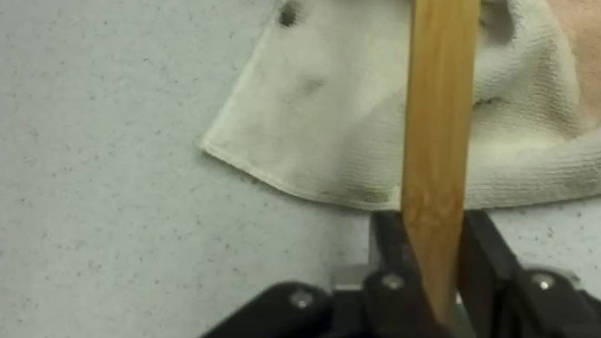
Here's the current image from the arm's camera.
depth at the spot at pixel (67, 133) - 14.2 in.
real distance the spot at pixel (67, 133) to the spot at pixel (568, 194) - 10.2 in.
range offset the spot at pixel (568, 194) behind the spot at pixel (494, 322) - 4.7 in.
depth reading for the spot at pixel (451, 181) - 6.4 in.
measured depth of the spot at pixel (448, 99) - 6.3 in.
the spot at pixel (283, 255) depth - 11.9 in.
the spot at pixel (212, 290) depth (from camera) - 12.3 in.
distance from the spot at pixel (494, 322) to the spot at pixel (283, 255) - 6.8 in.
